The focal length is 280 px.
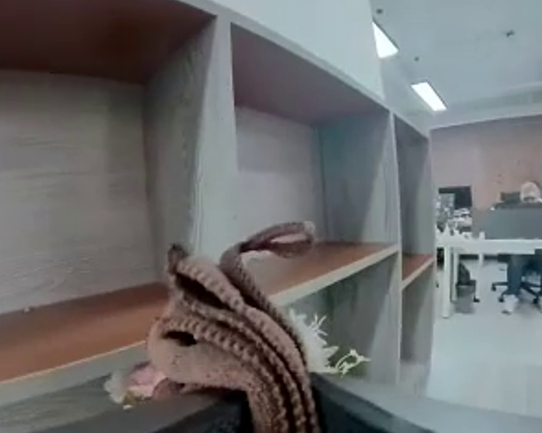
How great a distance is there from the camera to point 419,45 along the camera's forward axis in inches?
107.82

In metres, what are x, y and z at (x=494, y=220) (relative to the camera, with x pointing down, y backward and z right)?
(0.007, -2.073, 2.005)

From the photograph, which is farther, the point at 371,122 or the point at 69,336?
the point at 371,122

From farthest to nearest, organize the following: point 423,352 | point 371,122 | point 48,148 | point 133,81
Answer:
point 423,352 → point 371,122 → point 133,81 → point 48,148

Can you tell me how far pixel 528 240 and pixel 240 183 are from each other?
267.2 cm

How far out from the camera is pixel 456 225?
2.535m

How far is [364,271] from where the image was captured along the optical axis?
447 mm

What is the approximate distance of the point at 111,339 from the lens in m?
0.136

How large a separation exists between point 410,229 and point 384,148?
12.21 inches

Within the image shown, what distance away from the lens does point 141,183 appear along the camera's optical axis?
271 millimetres

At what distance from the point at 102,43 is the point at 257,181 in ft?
0.807

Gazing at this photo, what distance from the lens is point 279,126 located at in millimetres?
416

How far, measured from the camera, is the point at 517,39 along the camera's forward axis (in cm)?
229.9

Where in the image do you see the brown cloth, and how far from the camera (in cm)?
(246,345), 8.6 cm

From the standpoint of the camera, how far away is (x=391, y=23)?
2.385 metres

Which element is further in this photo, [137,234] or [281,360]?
[137,234]

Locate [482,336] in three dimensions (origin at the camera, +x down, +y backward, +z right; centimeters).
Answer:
(98.9, -184.5, 176.6)

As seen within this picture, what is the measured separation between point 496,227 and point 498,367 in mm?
1251
